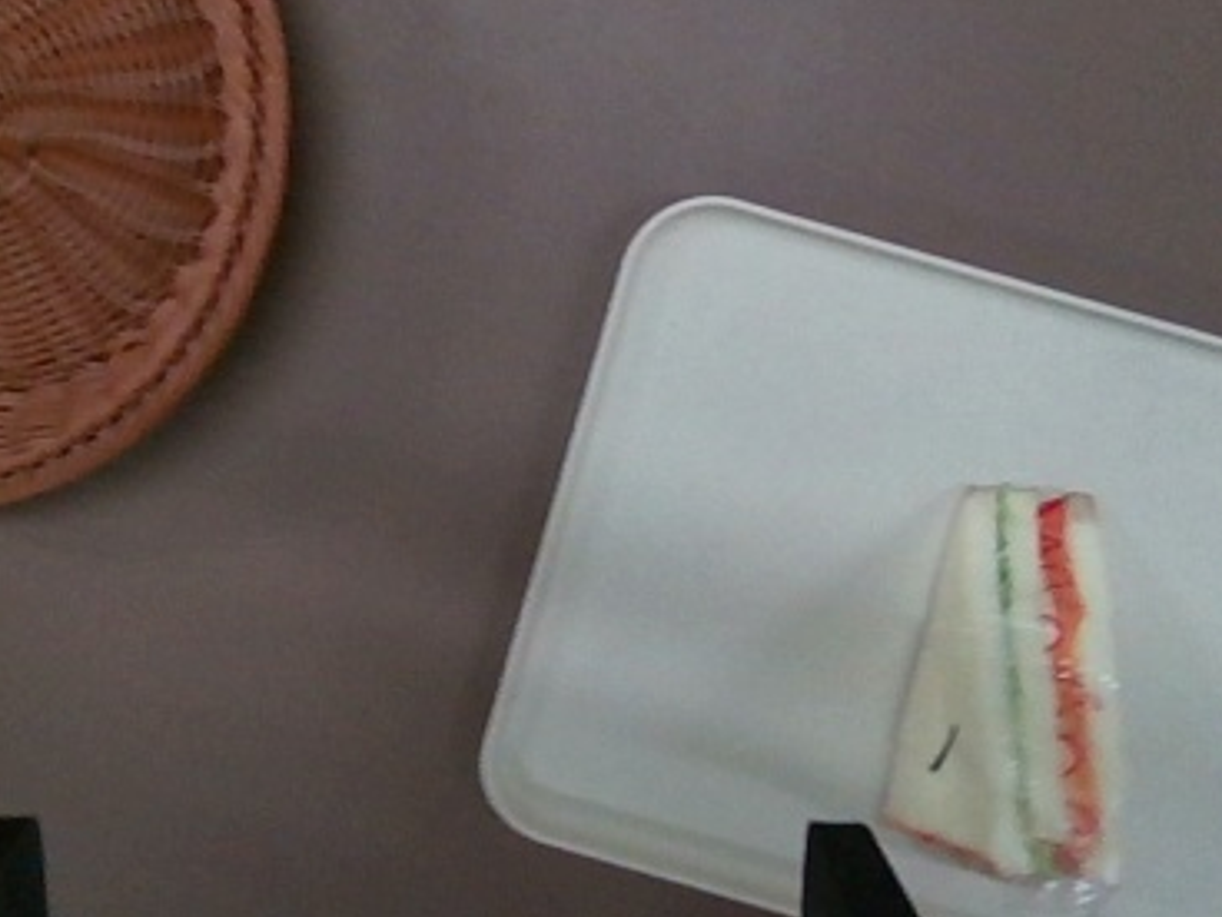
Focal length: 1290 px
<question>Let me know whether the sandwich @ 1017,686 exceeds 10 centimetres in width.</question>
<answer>Nope</answer>
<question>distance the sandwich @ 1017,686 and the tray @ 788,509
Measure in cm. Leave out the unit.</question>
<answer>10.3</answer>
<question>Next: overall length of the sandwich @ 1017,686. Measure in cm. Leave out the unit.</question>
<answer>14.0</answer>
